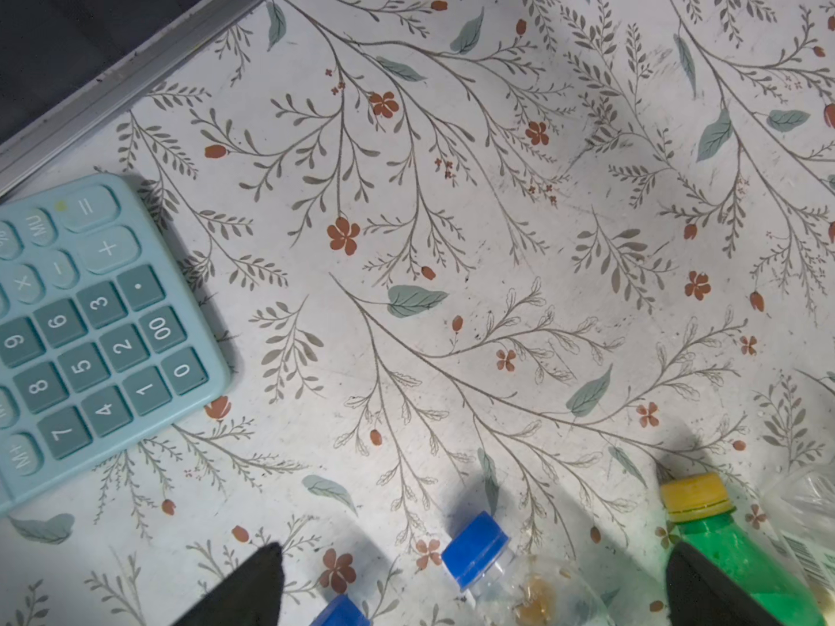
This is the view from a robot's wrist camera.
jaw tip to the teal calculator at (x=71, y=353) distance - 20.1 centimetres
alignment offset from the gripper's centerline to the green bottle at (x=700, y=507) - 11.3 centimetres right, 6.3 centimetres down
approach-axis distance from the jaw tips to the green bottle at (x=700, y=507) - 7.4 centimetres
